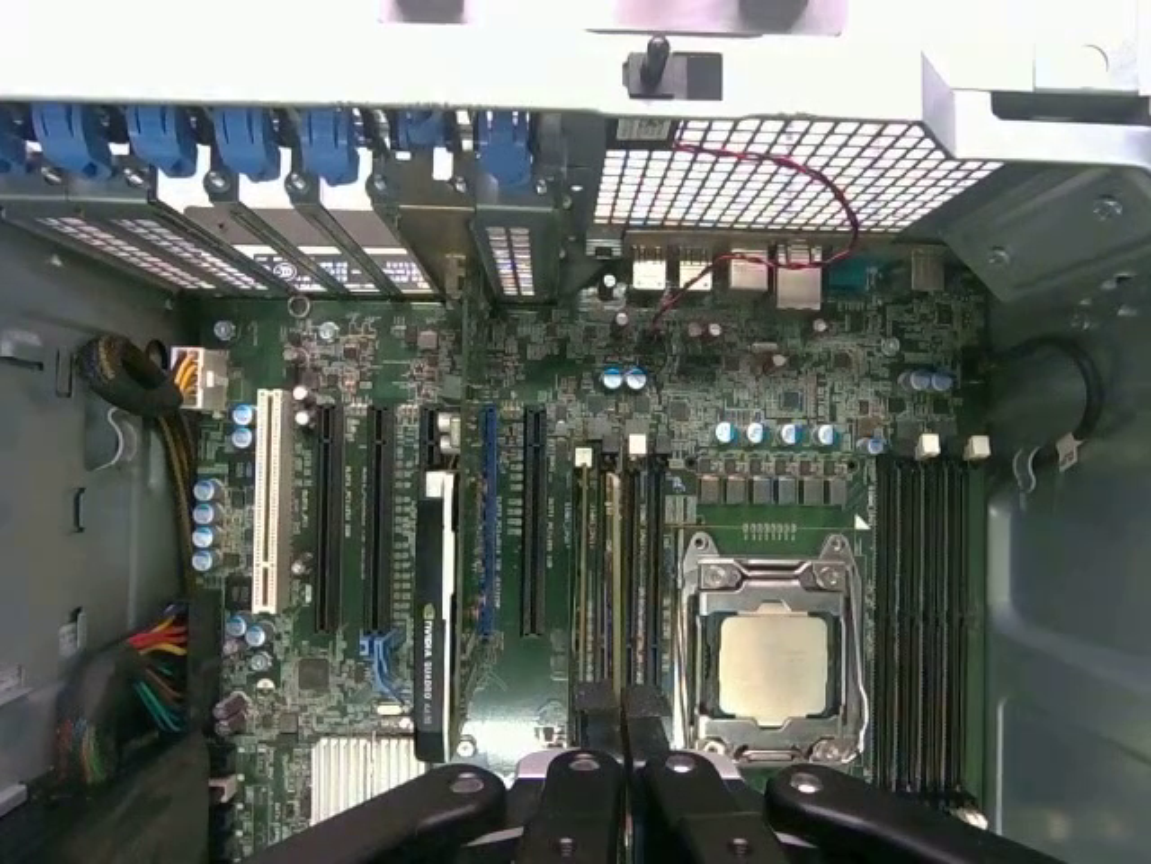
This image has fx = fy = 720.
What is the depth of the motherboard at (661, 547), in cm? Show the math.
Actual size ~ 30.0 cm
Edge pixels: (201, 580), (947, 528)
Size in pixels = sqrt((947 - 201)**2 + (580 - 528)**2) = 748 px
Distance from the camera = focal length * actual size / size in pixels = 720 * 30.0 / 748 = 28.9 cm
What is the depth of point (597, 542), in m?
0.286
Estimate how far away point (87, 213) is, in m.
0.185
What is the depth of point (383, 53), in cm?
13.7
